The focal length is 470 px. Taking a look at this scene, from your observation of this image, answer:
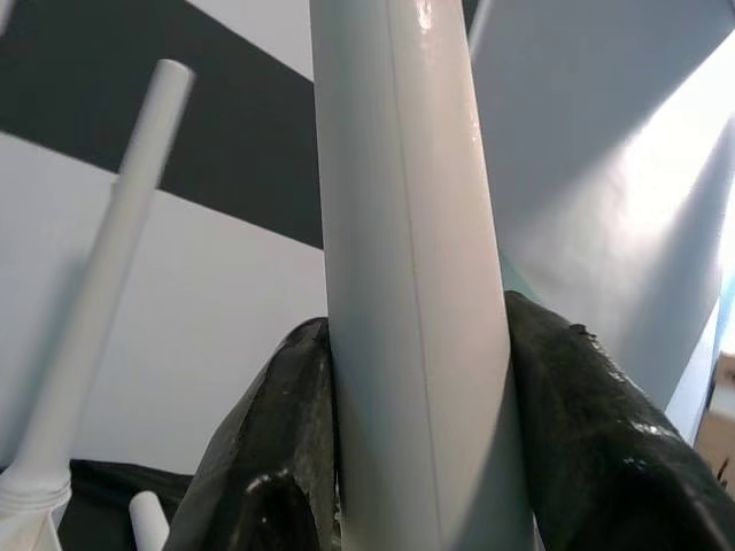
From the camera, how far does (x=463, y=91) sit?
8.8cm

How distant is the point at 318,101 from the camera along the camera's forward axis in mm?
93

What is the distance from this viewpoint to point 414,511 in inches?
2.67

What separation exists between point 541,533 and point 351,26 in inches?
3.55

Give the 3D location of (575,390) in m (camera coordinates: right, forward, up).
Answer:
(0.027, 0.062, -0.015)

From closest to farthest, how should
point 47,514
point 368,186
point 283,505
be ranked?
point 283,505
point 368,186
point 47,514

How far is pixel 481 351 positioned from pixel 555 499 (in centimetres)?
2.3

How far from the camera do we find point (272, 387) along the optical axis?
0.068m

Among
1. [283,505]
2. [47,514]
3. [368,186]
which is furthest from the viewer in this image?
[47,514]

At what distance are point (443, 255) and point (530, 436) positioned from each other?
1.21 inches

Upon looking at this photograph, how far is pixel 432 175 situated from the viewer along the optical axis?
0.079 m

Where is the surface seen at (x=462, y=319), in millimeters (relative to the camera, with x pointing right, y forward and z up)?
(14, 74, -7)

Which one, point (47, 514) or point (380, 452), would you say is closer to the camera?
point (380, 452)

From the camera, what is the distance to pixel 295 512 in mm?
58

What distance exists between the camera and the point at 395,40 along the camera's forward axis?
0.274 feet

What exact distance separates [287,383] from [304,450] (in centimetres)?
1.1

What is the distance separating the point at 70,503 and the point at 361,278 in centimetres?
44.6

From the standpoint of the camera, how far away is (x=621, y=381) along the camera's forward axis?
6.2 centimetres

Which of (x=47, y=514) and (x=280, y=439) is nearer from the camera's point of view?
(x=280, y=439)

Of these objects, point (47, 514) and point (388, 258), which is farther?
point (47, 514)

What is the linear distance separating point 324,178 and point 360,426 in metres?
0.046

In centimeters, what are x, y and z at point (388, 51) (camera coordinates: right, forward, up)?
(0.3, 8.3, 4.1)

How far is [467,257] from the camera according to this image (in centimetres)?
7.7
